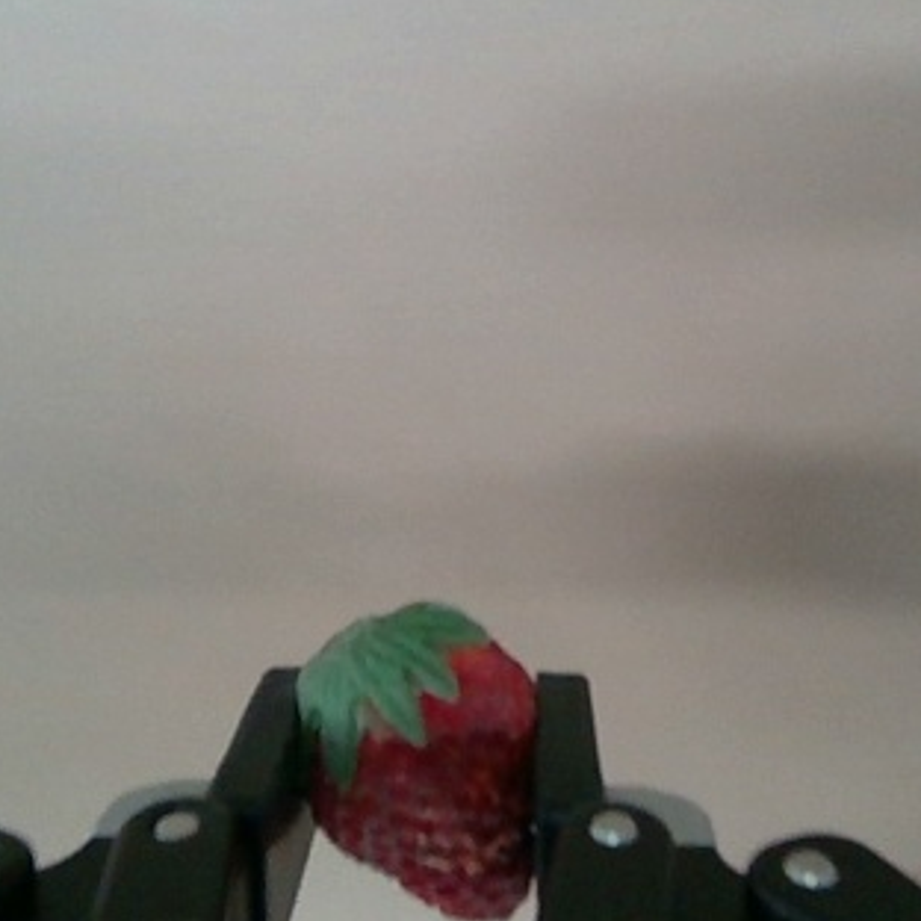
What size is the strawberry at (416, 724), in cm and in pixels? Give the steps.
Physical size ≈ 3.4 cm
Endpoints: (416, 603), (416, 895)
Apparent size = 895 − 603 = 292 px
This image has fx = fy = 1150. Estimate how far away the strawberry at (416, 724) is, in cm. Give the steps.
Distance = focal length × physical size / apparent size = 1150 × 3.4 / 292 = 13.4 cm
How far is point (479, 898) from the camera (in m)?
0.133
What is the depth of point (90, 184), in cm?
25.9
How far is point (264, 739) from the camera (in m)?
0.138
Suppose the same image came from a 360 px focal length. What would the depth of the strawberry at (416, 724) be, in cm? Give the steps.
Distance = focal length × physical size / apparent size = 360 × 3.4 / 292 = 4.2 cm
